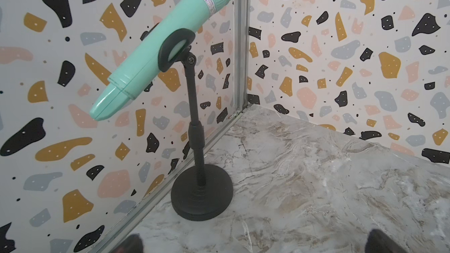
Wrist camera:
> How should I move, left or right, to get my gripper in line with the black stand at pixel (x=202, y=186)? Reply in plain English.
Left for the black stand at pixel (x=202, y=186).
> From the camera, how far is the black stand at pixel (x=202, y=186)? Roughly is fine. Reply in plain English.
It's roughly 0.41 m from the lens.
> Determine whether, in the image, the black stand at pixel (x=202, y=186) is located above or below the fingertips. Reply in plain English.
In the image, the black stand at pixel (x=202, y=186) is above the fingertips.
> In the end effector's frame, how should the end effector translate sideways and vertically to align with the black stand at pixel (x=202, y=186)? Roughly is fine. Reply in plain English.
You'd move 0.09 m left and 0.21 m down.
